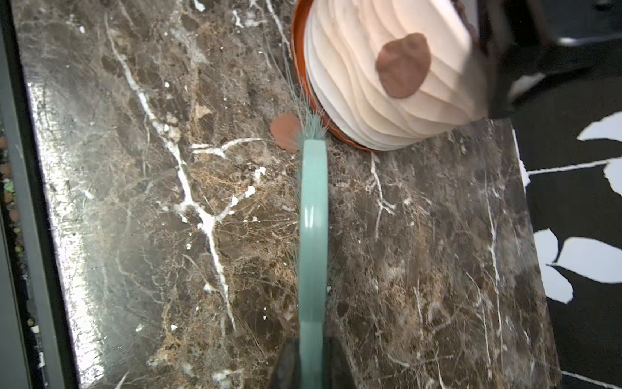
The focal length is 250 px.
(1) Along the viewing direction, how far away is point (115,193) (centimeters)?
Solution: About 20.8 centimeters
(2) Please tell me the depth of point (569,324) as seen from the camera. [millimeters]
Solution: About 487 millimeters
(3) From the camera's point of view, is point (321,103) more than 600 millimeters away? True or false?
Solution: False
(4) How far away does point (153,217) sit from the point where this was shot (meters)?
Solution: About 0.218 meters
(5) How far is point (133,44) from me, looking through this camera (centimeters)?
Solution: About 23.0 centimeters
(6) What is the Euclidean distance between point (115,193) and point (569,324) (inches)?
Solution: About 30.8 inches
